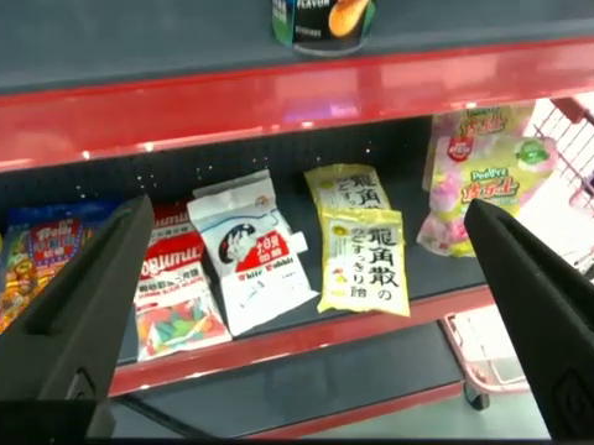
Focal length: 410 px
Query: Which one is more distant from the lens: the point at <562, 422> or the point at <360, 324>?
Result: the point at <360, 324>
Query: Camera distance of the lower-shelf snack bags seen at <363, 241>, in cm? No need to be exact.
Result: approx. 64 centimetres
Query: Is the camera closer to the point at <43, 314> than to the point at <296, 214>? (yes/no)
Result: yes
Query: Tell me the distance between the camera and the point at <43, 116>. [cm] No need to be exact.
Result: approx. 22 centimetres
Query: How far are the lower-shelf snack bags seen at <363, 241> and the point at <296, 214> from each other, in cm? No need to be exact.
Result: approx. 12 centimetres
